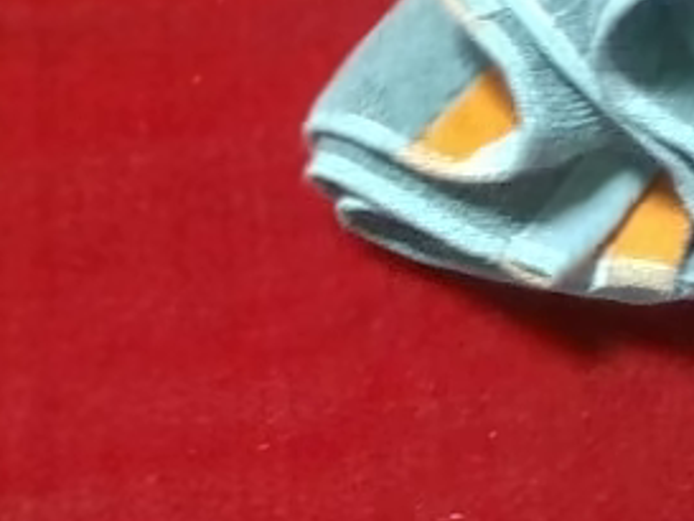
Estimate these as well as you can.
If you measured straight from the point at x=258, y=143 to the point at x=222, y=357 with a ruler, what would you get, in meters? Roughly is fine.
about 0.06 meters
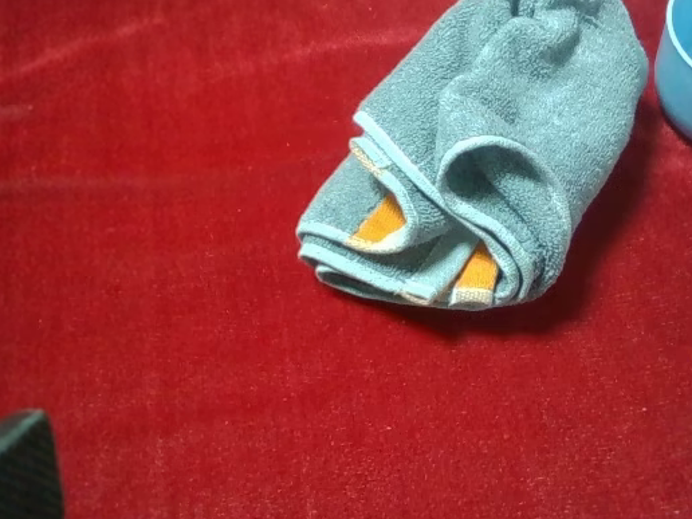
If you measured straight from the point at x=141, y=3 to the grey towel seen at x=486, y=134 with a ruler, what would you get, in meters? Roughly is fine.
about 0.28 meters
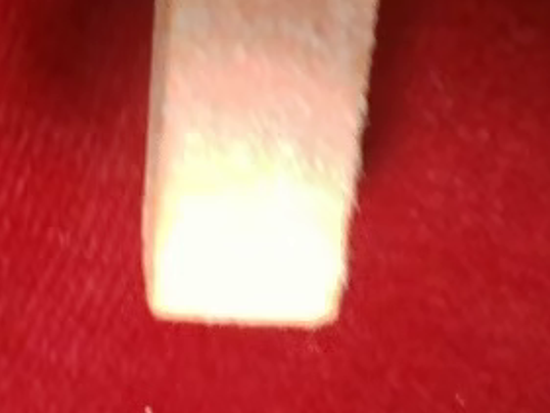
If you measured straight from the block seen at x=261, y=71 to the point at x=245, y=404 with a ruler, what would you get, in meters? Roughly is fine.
about 0.08 meters
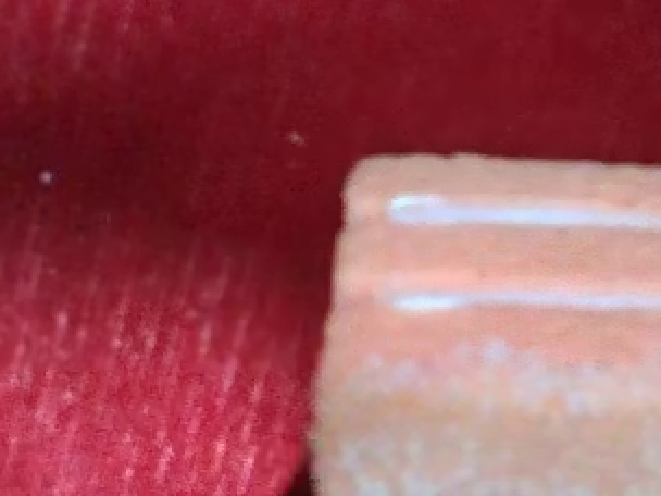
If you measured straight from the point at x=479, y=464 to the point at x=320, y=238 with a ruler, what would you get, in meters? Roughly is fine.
about 0.04 meters
